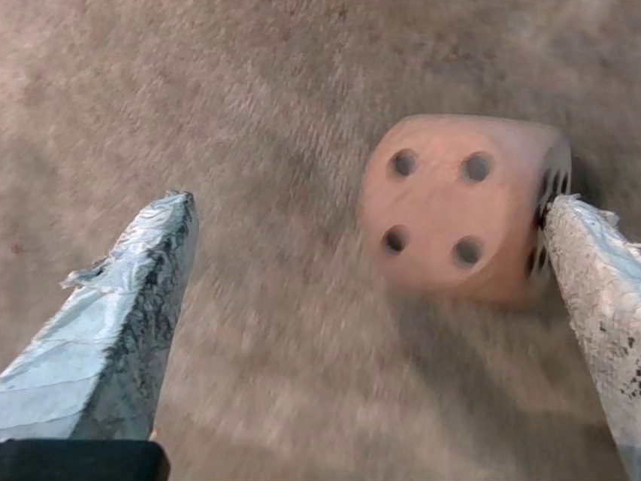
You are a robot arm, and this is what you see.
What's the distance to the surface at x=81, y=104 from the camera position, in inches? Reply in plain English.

Along the camera's viewing axis, the surface at x=81, y=104 is 11.0 in out.

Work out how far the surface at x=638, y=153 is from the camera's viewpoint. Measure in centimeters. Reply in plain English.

The depth of the surface at x=638, y=153 is 14.7 cm.

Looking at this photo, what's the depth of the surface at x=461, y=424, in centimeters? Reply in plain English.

Measured from the camera, the surface at x=461, y=424 is 18.2 cm away.

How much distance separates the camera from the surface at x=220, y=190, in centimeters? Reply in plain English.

From the viewpoint of this photo, the surface at x=220, y=190 is 23.2 cm away.

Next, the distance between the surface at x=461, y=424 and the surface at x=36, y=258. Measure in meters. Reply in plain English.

The surface at x=461, y=424 and the surface at x=36, y=258 are 0.276 m apart.

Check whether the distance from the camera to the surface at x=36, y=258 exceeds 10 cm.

Yes

